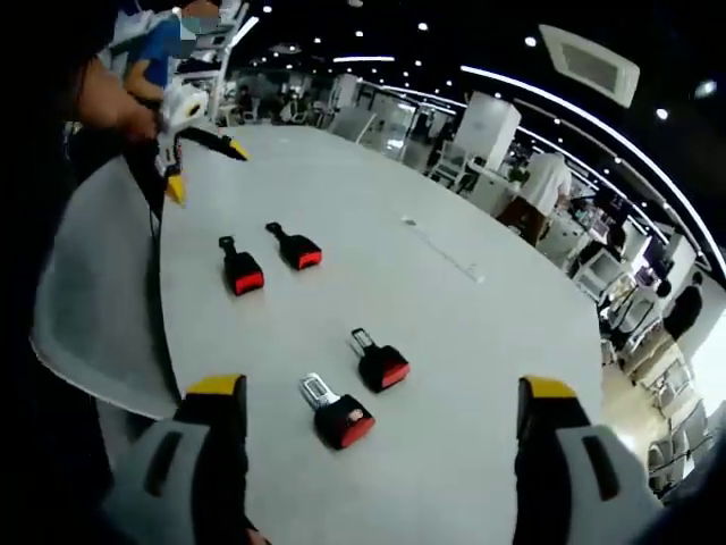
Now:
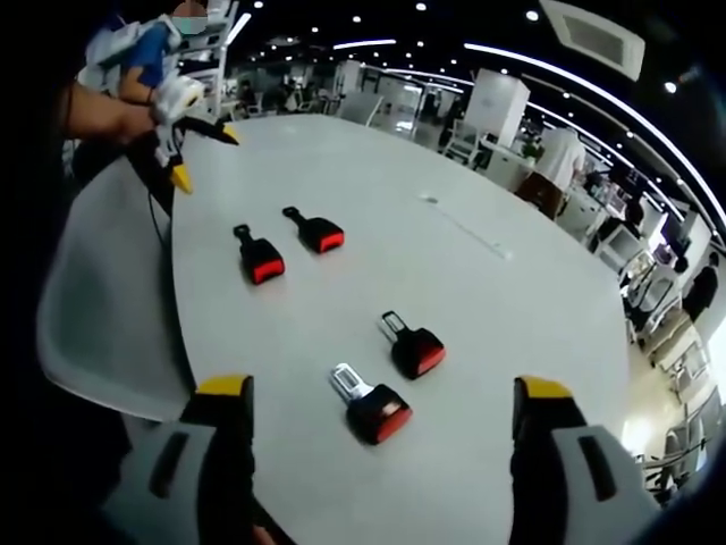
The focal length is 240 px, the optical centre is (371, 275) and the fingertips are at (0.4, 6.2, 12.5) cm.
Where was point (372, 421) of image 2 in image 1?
[337, 428]
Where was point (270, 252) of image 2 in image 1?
[252, 265]
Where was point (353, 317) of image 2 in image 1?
[325, 332]
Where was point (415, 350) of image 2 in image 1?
[381, 365]
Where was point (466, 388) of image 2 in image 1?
[429, 403]
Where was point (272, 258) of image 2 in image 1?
[253, 271]
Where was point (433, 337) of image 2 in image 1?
[398, 354]
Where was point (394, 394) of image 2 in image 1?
[358, 404]
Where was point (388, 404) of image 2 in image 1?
[353, 413]
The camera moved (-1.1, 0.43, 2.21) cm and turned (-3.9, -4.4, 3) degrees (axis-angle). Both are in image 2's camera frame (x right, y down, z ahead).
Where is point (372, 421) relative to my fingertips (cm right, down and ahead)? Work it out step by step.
Match in image 1: (337, 428)
Lens distortion: too large to triangulate
Depth: about 18.0 cm
Right of the camera: about 0.1 cm
Down from the camera: about 12.6 cm
From the fingertips = (right, down, depth) - fingertips = (0.1, 12.6, 18.0) - (0.4, 6.2, 12.5) = (-0.3, 6.4, 5.5) cm
Would closing now pinch that exact spot? no
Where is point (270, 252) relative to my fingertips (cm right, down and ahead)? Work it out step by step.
Match in image 1: (252, 265)
Lens distortion: small
With the camera's turn undone = (252, 265) rotated by (3.9, 4.4, -3) degrees = (273, 255)
Disparity in x = 273 - 270 = 3 px, too small to triangulate
Depth: about 30.5 cm
Right of the camera: about -13.8 cm
Down from the camera: about -3.2 cm
From the fingertips = (right, down, depth) - fingertips = (-13.8, -3.2, 30.5) - (0.4, 6.2, 12.5) = (-14.2, -9.4, 18.0) cm
Would closing now pinch that exact spot? no
